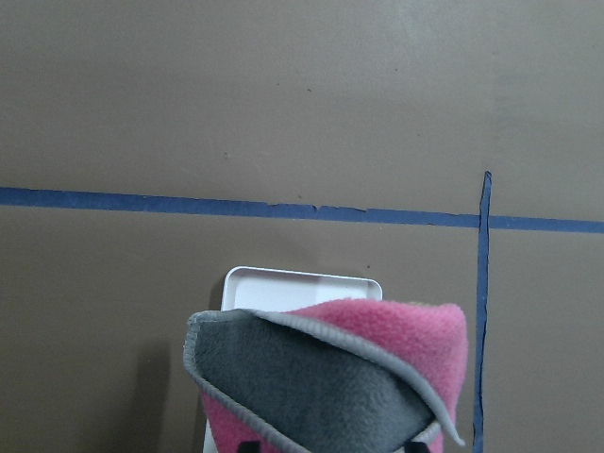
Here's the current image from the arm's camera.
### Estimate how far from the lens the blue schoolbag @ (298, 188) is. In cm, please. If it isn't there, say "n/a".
n/a

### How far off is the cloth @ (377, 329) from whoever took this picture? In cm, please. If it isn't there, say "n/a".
It's about 15.7 centimeters away.

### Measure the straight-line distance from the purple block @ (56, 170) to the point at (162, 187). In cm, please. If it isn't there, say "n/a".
n/a

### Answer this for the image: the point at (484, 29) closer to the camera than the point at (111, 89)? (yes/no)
no

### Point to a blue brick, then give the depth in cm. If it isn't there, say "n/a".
n/a

